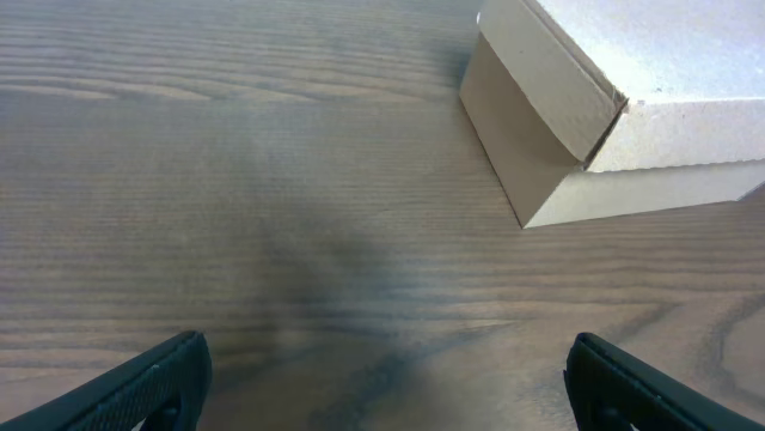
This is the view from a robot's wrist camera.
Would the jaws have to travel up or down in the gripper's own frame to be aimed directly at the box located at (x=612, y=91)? up
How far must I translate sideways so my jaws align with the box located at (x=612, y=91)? 101 millimeters right
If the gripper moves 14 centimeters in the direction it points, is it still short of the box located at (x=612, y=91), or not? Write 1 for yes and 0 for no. 0
